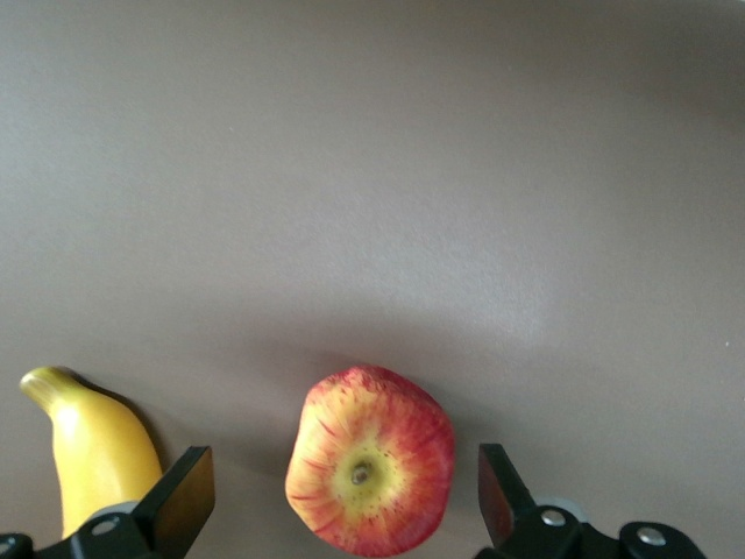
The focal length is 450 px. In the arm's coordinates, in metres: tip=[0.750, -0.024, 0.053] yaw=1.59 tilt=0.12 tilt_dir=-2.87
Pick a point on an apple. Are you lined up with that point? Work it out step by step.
Apple: pixel (370, 460)
Spot straight below the gripper: (347, 455)
Gap right in the picture ≈ 0.008 m
Gap up in the picture ≈ -0.003 m
Picture right, in the arm's axes = (cos(yaw), sin(yaw)) = (cos(1.59), sin(1.59)) = (-0.019, 1.000)
Picture up, in the arm's axes = (-sin(yaw), cos(yaw)) = (-1.000, -0.019)
Move = gap right * picture right + gap up * picture up = 0.008 * (-0.019, 1.000) + (-0.003) * (-1.000, -0.019) = (0.003, 0.008) m
Goal = tip + move = (0.750, -0.024) + (0.003, 0.008) = (0.753, -0.016) m
Length of the move = sqrt(0.003^2 + 0.008^2) = 0.009 m
Lined up (within 0.02 m)? 0.009 < 0.02, so yes
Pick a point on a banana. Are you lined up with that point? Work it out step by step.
Banana: pixel (93, 448)
Spot straight below the gripper: (347, 455)
Gap right in the picture ≈ -0.118 m
Gap up in the picture ≈ -0.009 m
Picture right, in the arm's axes = (cos(yaw), sin(yaw)) = (cos(1.59), sin(1.59)) = (-0.019, 1.000)
Picture up, in the arm's axes = (-sin(yaw), cos(yaw)) = (-1.000, -0.019)
Move = gap right * picture right + gap up * picture up = -0.118 * (-0.019, 1.000) + (-0.009) * (-1.000, -0.019) = (0.011, -0.118) m
Goal = tip + move = (0.750, -0.024) + (0.011, -0.118) = (0.761, -0.142) m
Length of the move = sqrt(0.011^2 + (-0.118)^2) = 0.119 m
Lined up (within 0.02 m)? 0.119 >= 0.02, so no
